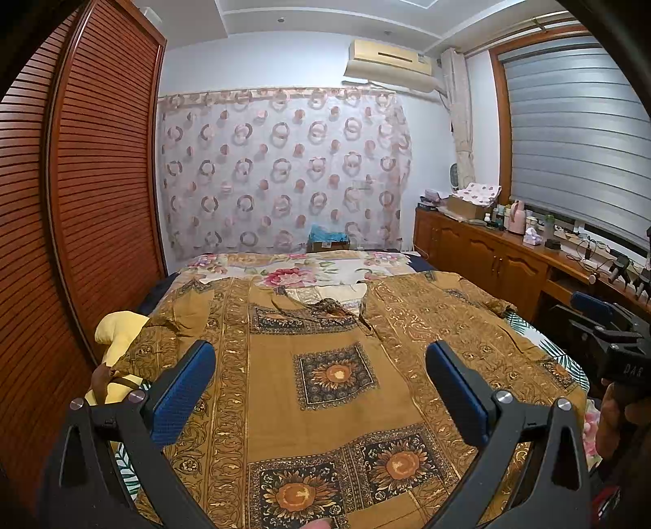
Question: What is the depth value of the spot at pixel (459, 101)? Round it.
Answer: 1.6 meters

Question: What's the camera's distance to the bed @ (326, 269)? Round it.
Answer: 1.4 meters

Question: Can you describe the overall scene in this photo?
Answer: A bedroom is seen from a gripper held over a bed, where a brown patterned garment is spread out on floral bedding. A reddish-brown louvered wooden panel stands on the left, and a wooden cabinet runs beneath a window with a covering on the right. A pale curtain with ring designs hangs on the far wall.

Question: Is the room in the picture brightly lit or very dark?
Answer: The room is brightly lit.

Question: I want to know how far the brown patterned shirt @ (326, 366) is from the camera. Round it.
Answer: 0.3 meters

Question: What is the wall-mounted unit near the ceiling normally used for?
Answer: Cooling the room's air

Question: Where along the depth axis is the spot at pixel (521, 358), counting from the camera? Round it.
Answer: 0.3 meters

